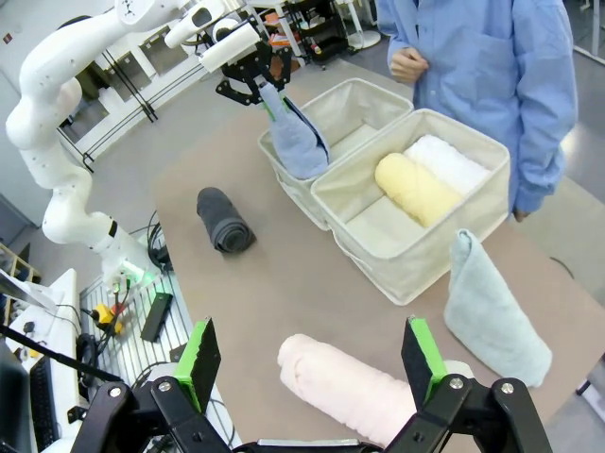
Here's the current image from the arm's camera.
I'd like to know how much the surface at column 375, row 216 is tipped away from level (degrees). 1 degree.
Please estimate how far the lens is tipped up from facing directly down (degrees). 43 degrees.
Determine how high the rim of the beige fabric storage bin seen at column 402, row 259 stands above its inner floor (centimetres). 13 centimetres.
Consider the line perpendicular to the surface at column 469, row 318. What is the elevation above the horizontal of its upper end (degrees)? 10 degrees.
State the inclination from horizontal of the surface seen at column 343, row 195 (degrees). 88 degrees.
